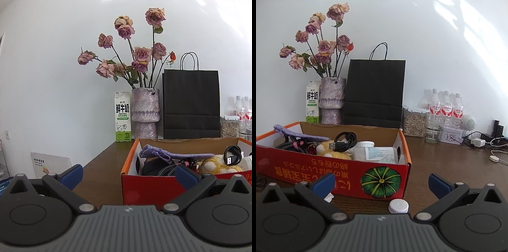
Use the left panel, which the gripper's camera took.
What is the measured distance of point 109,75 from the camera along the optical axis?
1.746 ft

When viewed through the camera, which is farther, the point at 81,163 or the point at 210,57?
the point at 81,163

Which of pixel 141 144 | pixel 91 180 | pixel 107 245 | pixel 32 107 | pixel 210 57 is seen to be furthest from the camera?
pixel 32 107

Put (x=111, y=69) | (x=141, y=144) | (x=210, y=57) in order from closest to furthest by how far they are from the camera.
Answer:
(x=141, y=144), (x=111, y=69), (x=210, y=57)

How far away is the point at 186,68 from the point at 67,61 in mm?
691

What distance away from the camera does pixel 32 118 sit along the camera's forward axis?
0.92 meters

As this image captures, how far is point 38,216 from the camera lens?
4.5cm

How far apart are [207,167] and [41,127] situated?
1.01 meters

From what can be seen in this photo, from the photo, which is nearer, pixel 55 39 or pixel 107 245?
pixel 107 245

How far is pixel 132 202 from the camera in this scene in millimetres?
191

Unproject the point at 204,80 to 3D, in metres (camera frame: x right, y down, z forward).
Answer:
(0.336, -0.199, 0.534)

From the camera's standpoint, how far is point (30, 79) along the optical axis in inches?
34.66

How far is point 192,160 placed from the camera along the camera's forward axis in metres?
0.25

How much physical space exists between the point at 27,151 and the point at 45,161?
0.744ft

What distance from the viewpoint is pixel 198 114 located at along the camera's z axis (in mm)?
557

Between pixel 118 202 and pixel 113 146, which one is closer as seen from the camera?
pixel 118 202

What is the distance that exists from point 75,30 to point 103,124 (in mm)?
644

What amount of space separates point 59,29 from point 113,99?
669mm

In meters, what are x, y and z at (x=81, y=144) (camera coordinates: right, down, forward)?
(-0.267, 0.107, 0.836)

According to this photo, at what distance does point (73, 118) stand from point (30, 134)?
0.46 meters

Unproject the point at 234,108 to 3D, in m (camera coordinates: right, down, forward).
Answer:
(0.541, -0.091, 0.571)

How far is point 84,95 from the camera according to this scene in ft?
2.59

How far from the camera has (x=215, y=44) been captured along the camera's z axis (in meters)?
0.57
